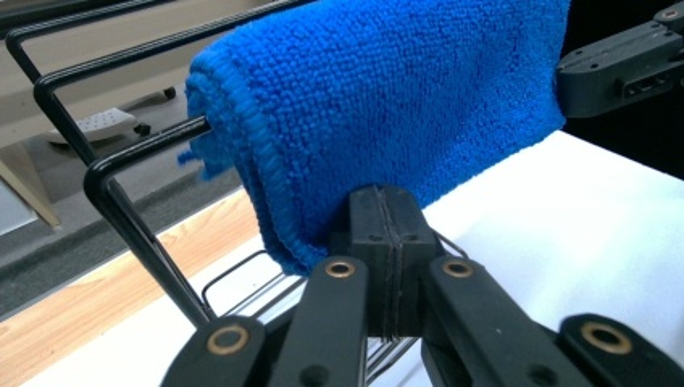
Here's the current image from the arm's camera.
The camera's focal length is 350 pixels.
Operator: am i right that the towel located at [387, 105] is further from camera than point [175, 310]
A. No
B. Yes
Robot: A
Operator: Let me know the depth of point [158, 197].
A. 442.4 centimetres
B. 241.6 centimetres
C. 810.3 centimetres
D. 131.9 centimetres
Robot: D
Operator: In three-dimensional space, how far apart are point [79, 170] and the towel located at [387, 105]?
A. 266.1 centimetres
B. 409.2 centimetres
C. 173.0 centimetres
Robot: C
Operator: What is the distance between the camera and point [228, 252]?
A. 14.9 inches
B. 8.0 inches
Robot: A
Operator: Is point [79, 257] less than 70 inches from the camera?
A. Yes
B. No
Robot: A
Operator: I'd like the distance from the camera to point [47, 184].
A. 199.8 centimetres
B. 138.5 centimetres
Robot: B
